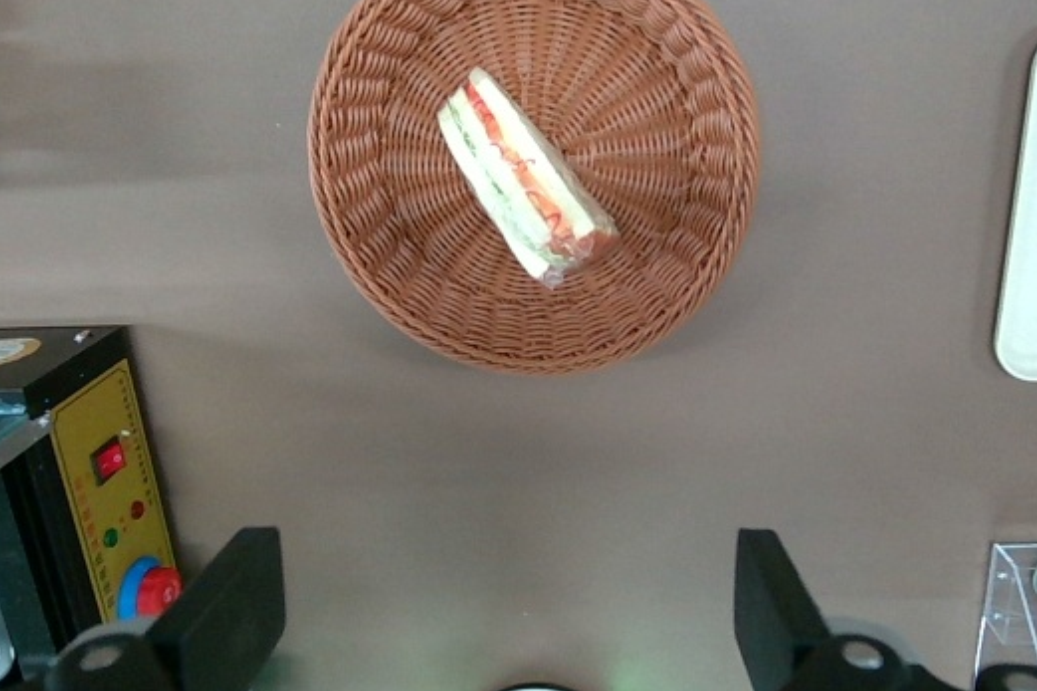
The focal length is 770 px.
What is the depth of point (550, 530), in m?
0.651
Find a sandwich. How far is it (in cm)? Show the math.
Location: (522, 176)
Endpoints: (480, 206), (553, 147)
Apparent span = √((553 − 480)² + (206 − 147)²) = 94 px
Physical span ≈ 5.7 cm
Distance from the camera = focal length × physical span ÷ apparent span = 770 × 5.7 ÷ 94 = 46.7 cm
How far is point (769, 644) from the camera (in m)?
0.121
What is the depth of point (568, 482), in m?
0.636
